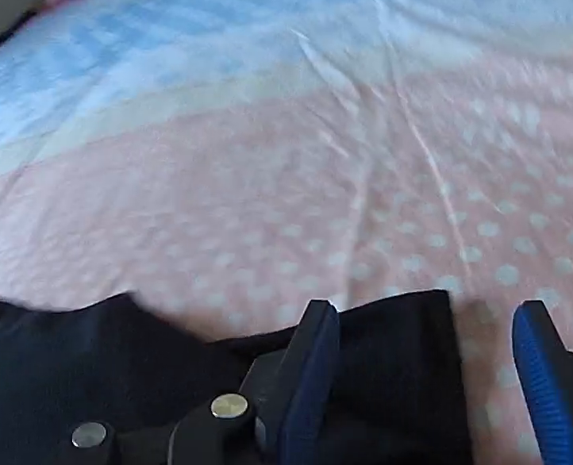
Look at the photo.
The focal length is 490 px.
Range to pixel column 539, row 262?
Answer:
about 7.8 inches
Estimate the distance that separates pixel column 209, row 178 and pixel column 539, row 262.
Answer:
about 8.5 inches
closest to cam between pixel column 540, row 148 and pixel column 209, row 178?
Answer:
pixel column 540, row 148
What is the distance between the camera and pixel column 121, row 246?
Answer:
about 11.8 inches
How far does pixel column 37, row 181 lie from the point of view of this shot?
Answer:
about 16.7 inches
